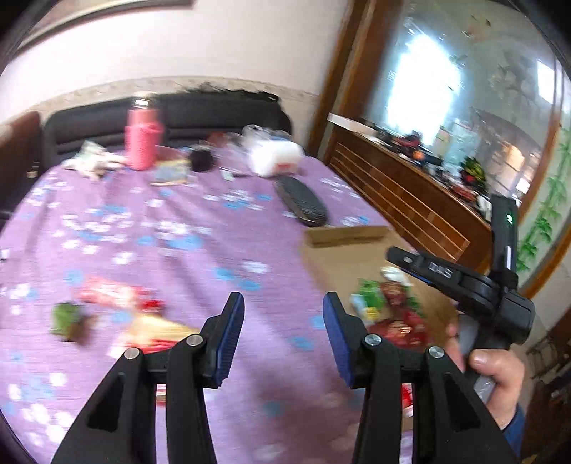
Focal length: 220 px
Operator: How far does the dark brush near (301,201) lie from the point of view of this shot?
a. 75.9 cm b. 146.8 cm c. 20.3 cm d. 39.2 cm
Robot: d
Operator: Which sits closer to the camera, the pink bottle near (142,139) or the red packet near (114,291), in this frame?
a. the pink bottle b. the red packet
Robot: b
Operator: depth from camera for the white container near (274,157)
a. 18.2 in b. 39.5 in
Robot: a
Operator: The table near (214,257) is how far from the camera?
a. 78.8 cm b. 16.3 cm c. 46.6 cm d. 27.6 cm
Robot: d
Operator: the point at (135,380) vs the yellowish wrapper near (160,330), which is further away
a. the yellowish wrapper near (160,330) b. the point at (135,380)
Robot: a
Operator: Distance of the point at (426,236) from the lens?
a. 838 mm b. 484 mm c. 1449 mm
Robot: a
